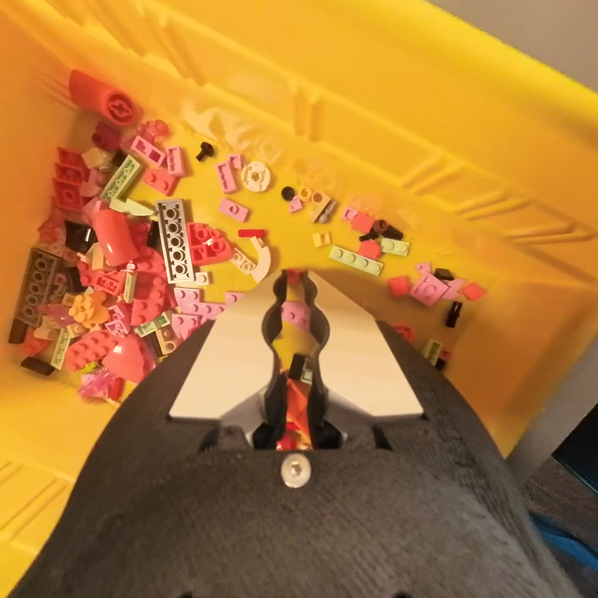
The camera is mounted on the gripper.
distance from camera to the spot at (4, 155) (cm): 12
true distance the spot at (281, 51) to the spot at (4, 155) (cm): 15
est. distance the spot at (77, 330) to the spot at (197, 474) (cm): 15
viewer distance to the spot at (552, 484) (cm): 94
